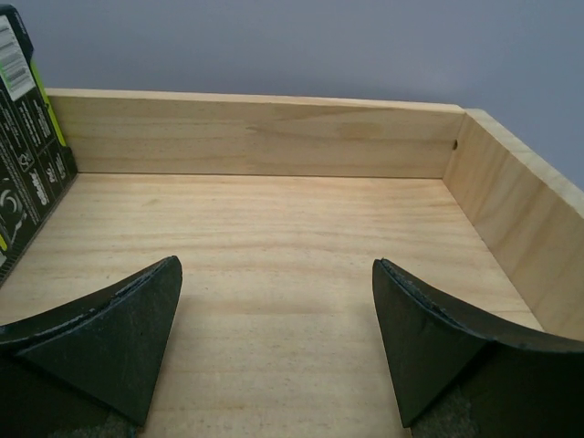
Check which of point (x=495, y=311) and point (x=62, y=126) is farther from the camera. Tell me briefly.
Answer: The farther one is point (x=62, y=126).
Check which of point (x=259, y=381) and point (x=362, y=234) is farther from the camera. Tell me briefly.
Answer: The farther one is point (x=362, y=234).
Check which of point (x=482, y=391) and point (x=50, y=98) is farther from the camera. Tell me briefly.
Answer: The farther one is point (x=50, y=98).
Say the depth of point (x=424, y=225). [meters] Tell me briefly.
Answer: Depth: 0.212 meters.
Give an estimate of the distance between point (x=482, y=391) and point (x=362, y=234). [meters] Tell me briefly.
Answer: I get 0.141 meters.
